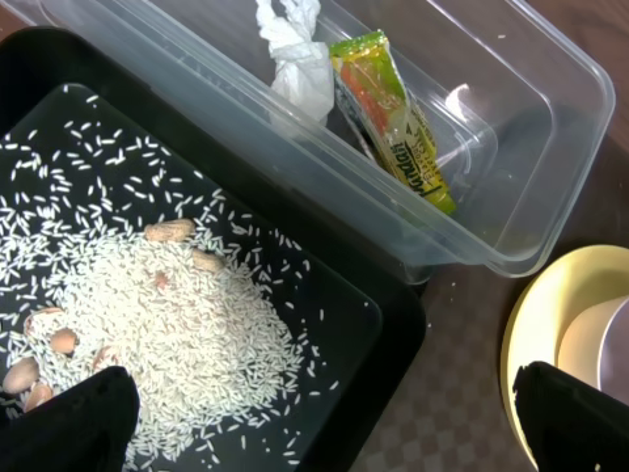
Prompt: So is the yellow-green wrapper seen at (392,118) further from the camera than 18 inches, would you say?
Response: no

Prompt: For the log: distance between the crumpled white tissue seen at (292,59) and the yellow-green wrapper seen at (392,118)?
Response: I'd say 2.9 inches.

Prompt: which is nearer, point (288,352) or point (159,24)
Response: It looks like point (159,24) is nearer.

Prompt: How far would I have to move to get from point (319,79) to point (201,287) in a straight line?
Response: Around 5.6 inches.

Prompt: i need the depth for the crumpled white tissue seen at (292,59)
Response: 10.0 inches or so.

